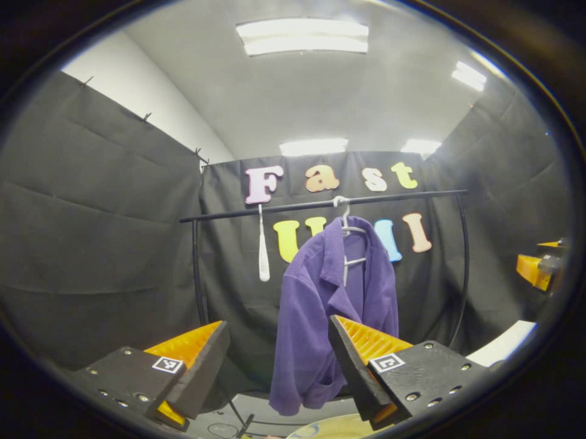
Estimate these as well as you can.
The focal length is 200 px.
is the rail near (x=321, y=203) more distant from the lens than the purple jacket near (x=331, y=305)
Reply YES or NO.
YES
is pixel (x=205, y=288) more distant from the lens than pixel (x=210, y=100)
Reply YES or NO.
NO
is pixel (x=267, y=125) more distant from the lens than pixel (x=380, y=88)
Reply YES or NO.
YES
